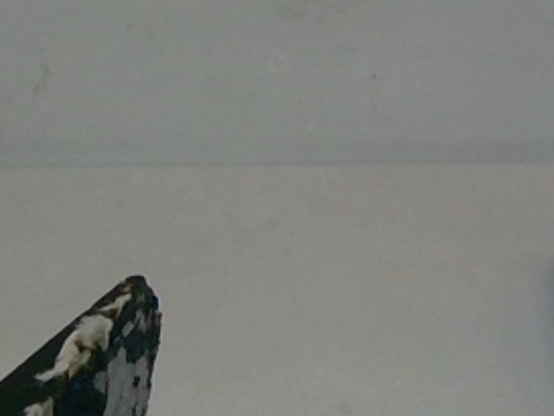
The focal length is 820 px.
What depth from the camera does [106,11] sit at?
0.662 meters

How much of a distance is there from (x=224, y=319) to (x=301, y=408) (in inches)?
3.50

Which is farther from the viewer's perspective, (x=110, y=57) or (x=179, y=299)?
(x=110, y=57)

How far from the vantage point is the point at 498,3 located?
606 mm

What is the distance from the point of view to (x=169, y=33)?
660 millimetres

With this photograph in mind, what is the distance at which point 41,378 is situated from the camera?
0.086m

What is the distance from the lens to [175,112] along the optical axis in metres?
0.681

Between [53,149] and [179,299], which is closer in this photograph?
[179,299]

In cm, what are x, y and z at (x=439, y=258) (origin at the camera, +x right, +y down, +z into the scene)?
(10.8, 3.4, 54.0)

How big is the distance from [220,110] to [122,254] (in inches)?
6.00

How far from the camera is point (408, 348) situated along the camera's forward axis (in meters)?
0.477

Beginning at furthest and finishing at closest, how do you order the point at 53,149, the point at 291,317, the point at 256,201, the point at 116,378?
the point at 53,149
the point at 256,201
the point at 291,317
the point at 116,378

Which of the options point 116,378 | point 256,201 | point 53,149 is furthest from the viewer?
point 53,149

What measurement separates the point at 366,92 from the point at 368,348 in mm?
242

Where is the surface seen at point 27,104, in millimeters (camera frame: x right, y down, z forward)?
(-195, -85, 697)

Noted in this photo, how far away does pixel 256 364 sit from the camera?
0.484m

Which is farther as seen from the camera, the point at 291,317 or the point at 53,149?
the point at 53,149

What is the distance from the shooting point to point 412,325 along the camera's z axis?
0.492 m

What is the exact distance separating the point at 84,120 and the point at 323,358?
1.049ft

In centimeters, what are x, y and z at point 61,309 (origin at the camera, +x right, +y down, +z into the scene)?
(-12.8, 6.1, 54.5)

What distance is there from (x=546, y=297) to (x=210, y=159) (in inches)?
12.18

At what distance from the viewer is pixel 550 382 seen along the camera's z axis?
17.33 inches
